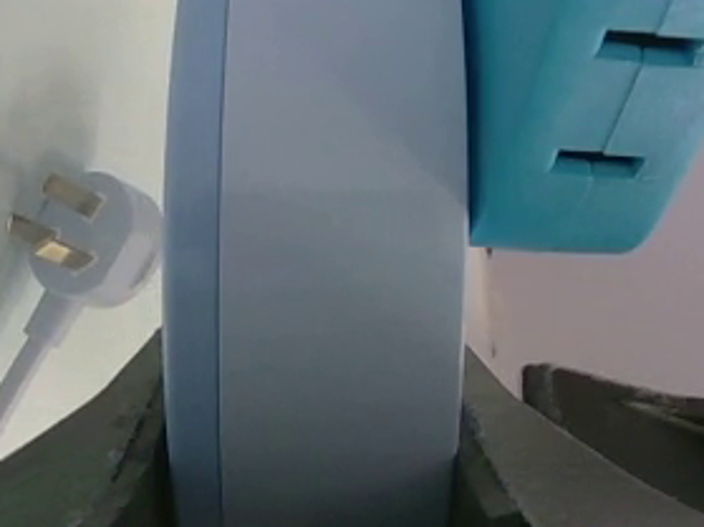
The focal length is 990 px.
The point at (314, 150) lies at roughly 0.092 meters from the camera.
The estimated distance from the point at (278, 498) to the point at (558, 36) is 0.053 meters.
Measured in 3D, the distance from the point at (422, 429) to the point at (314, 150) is 0.029 meters.
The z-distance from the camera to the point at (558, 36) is 0.076 meters.
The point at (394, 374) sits 0.096 meters from the camera.
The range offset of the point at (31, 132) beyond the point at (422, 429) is 0.158 meters.
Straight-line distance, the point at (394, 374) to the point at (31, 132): 0.189 meters.
